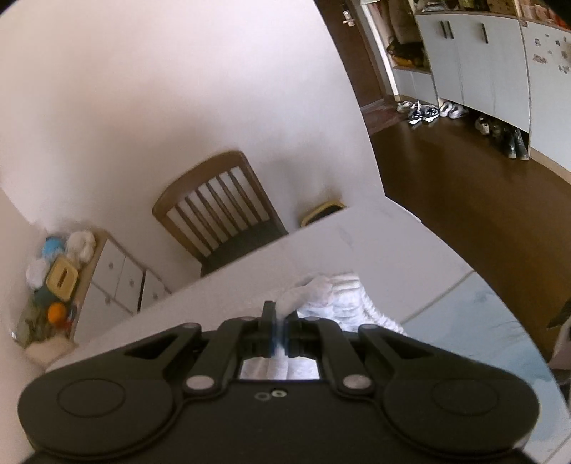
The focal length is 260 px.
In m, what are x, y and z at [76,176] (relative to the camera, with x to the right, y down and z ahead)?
(-0.850, -0.296, 0.856)

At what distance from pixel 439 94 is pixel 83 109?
255.4 centimetres

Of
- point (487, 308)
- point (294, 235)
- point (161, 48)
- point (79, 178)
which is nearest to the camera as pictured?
point (487, 308)

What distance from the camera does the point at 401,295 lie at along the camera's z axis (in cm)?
32.1

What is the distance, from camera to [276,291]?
0.421 metres

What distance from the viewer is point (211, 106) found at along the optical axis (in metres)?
0.865

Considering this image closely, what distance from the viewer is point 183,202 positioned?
3.357ft

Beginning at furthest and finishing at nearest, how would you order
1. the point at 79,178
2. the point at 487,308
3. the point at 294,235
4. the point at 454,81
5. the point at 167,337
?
the point at 454,81 → the point at 79,178 → the point at 294,235 → the point at 487,308 → the point at 167,337

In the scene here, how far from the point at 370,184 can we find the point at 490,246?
70.2 centimetres

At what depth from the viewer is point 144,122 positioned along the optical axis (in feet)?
2.728

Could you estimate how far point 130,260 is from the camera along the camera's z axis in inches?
44.86

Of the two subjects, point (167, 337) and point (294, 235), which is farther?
point (294, 235)

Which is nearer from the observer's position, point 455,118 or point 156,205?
point 156,205

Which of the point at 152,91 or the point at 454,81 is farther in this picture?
the point at 454,81

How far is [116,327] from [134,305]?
50.4 centimetres

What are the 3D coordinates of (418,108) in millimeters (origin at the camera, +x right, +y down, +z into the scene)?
(1288, -1278, 1972)

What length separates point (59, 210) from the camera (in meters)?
0.905

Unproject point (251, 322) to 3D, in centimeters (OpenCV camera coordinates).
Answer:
(-1.0, 2.9, 10.0)

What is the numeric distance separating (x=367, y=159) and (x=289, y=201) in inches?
16.77

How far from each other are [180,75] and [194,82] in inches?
2.35

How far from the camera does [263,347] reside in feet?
0.310

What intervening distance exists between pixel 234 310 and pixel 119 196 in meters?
0.870

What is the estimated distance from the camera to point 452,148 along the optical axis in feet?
5.166
